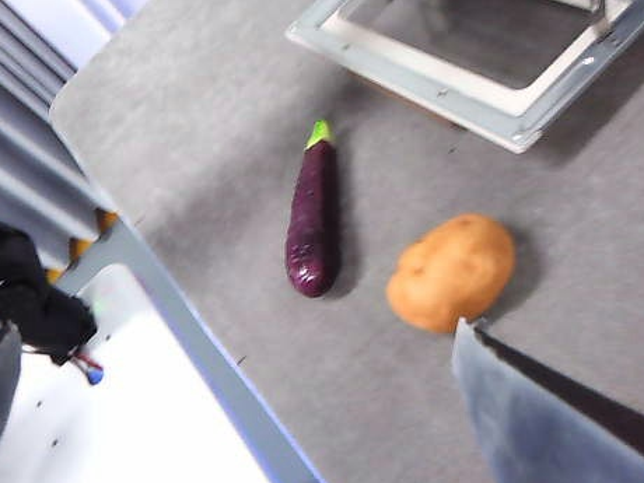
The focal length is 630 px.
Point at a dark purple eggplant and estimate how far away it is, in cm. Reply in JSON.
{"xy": [311, 245], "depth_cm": 50.1}
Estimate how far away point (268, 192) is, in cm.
60.5
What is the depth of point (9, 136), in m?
1.649
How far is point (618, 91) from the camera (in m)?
0.474
